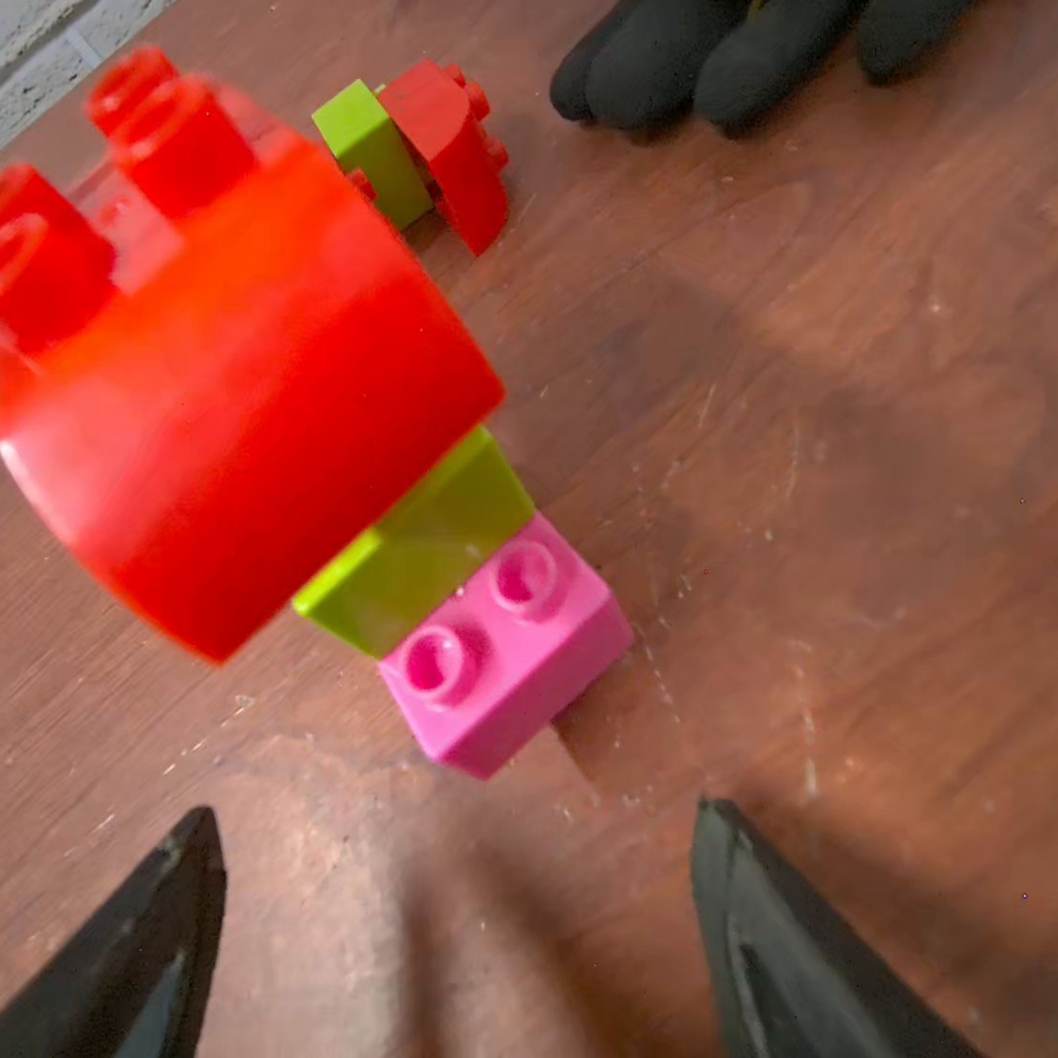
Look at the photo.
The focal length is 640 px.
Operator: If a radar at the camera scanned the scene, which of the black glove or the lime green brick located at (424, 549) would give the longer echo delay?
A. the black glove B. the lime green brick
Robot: A
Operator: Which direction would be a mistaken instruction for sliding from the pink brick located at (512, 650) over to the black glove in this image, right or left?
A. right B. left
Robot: B
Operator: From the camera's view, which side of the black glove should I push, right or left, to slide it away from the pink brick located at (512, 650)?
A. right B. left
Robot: B
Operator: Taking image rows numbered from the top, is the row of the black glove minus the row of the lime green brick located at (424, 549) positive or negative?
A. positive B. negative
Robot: B
